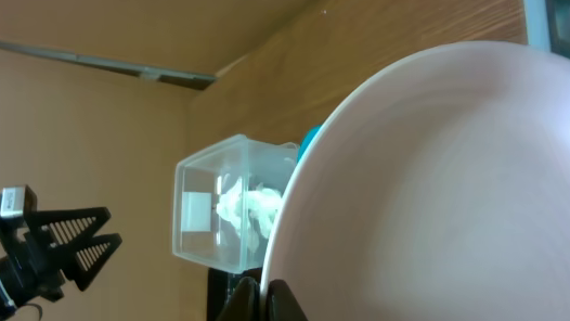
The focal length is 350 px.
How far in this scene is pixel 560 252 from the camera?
0.106 metres

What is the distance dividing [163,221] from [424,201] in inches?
36.44

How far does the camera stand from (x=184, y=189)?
28.00 inches

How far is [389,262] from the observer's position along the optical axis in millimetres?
109

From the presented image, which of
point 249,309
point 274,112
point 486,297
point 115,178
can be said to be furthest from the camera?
point 115,178

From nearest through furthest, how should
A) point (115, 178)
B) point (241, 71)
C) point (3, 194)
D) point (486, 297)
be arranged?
point (486, 297), point (3, 194), point (241, 71), point (115, 178)

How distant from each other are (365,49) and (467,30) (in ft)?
0.420

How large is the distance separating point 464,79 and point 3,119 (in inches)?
36.98

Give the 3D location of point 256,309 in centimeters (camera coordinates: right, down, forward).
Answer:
(-0.6, 3.3, 7.7)

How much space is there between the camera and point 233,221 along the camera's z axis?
2.029 ft

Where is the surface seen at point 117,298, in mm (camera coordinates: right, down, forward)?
(-429, 354, 861)

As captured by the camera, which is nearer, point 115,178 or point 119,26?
point 119,26

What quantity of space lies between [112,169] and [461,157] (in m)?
0.913

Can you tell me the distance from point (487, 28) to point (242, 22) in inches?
16.24

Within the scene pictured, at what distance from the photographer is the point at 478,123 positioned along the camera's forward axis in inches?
4.49

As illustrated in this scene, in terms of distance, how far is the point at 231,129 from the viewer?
0.751 m

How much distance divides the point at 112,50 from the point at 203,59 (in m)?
0.203

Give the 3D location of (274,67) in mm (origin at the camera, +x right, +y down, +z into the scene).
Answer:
(-19, -163, 623)

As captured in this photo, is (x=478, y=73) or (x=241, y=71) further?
(x=241, y=71)

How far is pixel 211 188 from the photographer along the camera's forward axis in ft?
2.442

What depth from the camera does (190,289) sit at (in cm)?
87.2

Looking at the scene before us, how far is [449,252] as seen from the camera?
108 millimetres
